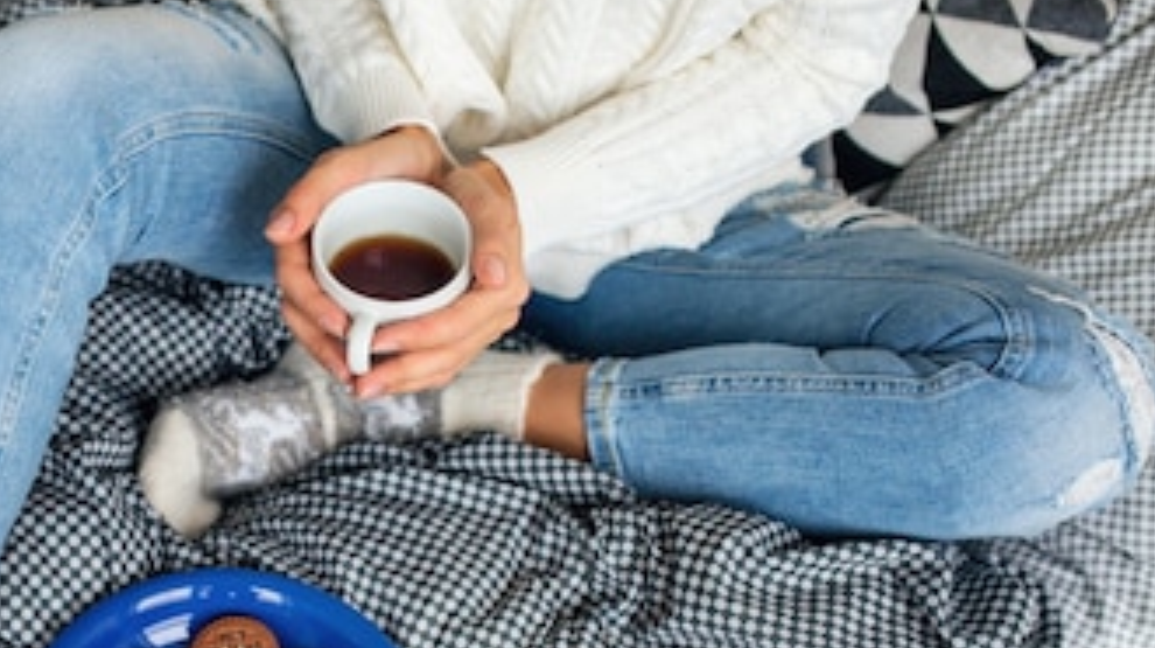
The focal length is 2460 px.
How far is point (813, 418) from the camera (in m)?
1.222
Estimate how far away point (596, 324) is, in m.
1.332
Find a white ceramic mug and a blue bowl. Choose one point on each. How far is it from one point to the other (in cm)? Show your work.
White ceramic mug: pixel (390, 257), depth ≈ 111.0 cm
Blue bowl: pixel (169, 635), depth ≈ 118.8 cm
Offset across the image ≈ 20.0 cm
Depth offset = 118.8 - 111.0 = 7.8 cm
Total distance = √(offset across the image² + depth offset²) = √(20.0² + 7.8²) = 21.5 cm
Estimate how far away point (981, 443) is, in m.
1.202
